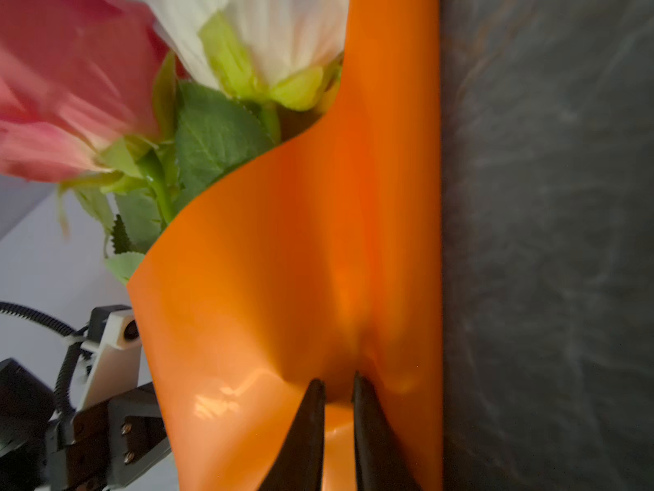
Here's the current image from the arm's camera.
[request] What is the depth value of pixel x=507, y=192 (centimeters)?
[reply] 5.7
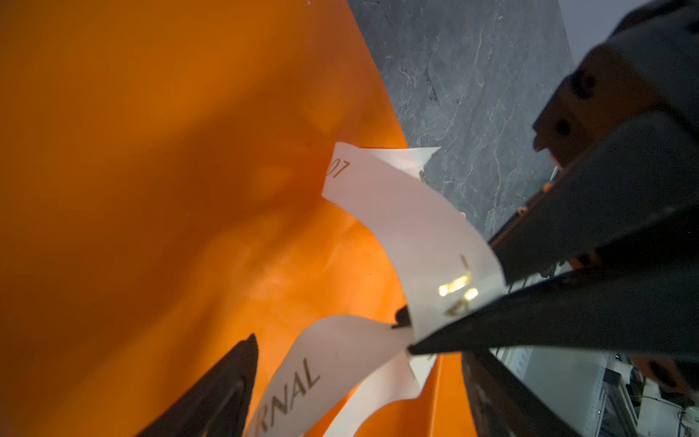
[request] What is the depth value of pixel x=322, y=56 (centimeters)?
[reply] 14.4
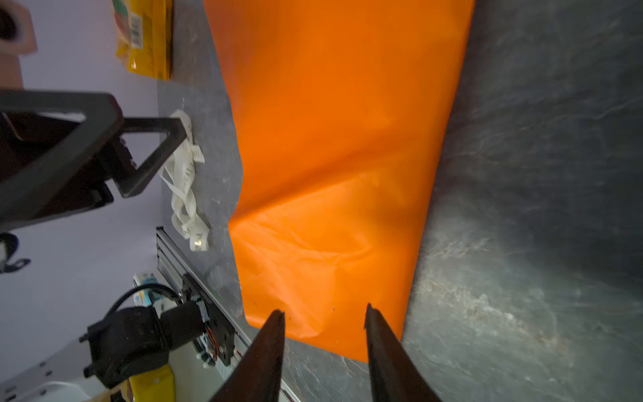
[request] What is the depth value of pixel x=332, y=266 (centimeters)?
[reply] 15.3
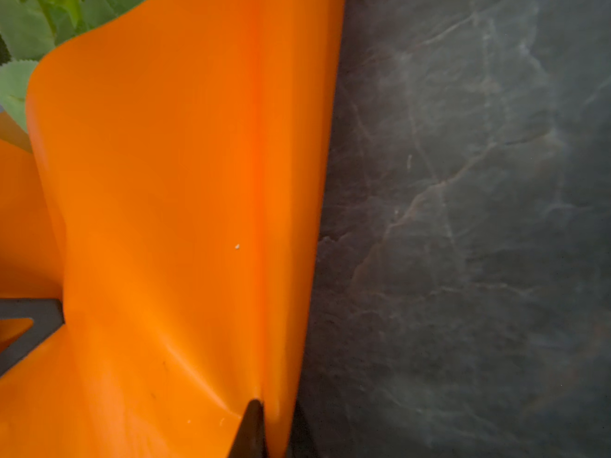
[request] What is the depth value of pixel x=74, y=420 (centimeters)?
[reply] 15.7
